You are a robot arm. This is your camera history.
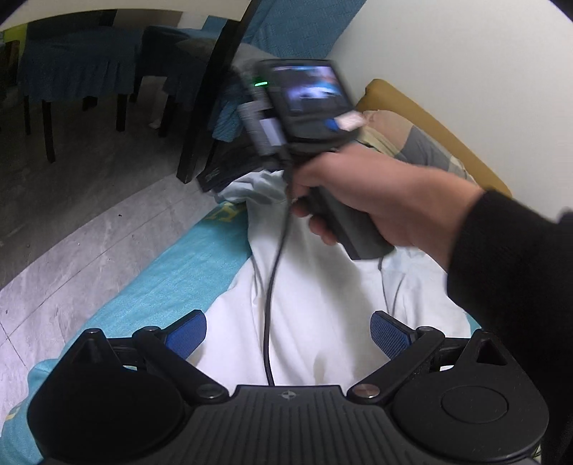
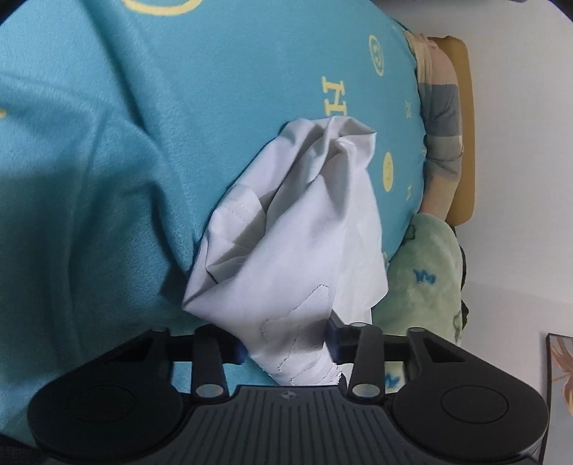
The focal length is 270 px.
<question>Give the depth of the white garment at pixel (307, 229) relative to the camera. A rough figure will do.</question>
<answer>Roughly 0.13 m.</answer>
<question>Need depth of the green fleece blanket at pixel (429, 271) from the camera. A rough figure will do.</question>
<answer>Roughly 0.50 m.</answer>
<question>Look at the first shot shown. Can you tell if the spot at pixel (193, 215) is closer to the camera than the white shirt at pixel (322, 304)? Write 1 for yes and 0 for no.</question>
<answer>0</answer>
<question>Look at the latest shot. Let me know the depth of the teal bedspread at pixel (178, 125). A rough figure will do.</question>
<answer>Roughly 0.11 m.</answer>
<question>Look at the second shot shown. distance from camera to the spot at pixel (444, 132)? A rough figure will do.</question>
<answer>Roughly 0.62 m.</answer>
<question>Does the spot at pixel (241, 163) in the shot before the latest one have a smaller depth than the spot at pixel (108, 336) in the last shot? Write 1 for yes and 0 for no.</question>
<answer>0</answer>
